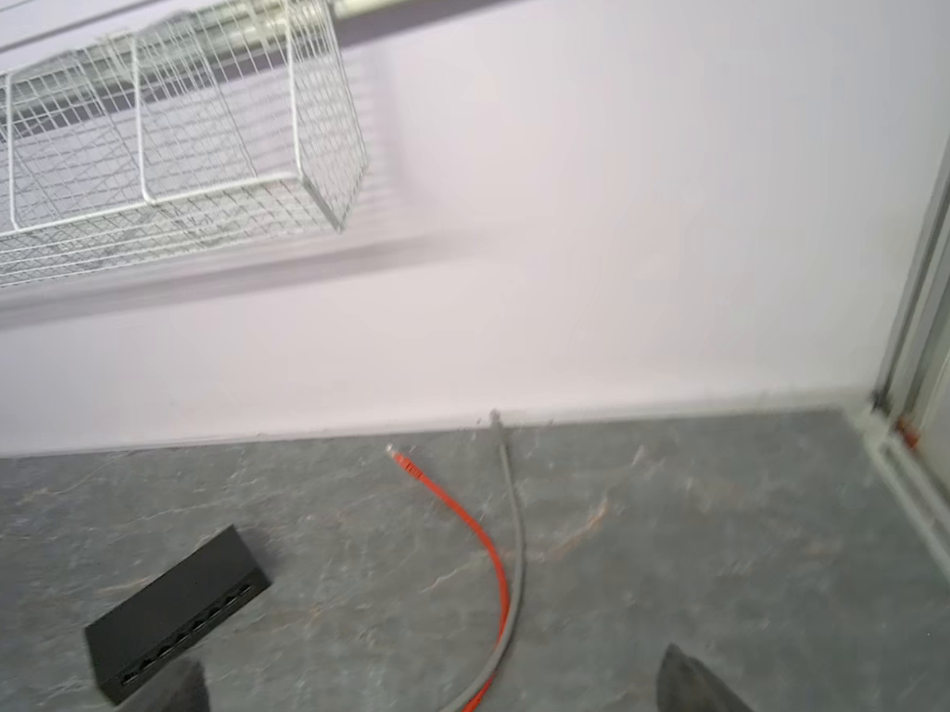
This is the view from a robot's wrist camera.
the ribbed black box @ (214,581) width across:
6.7cm
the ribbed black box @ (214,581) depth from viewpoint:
46.2cm
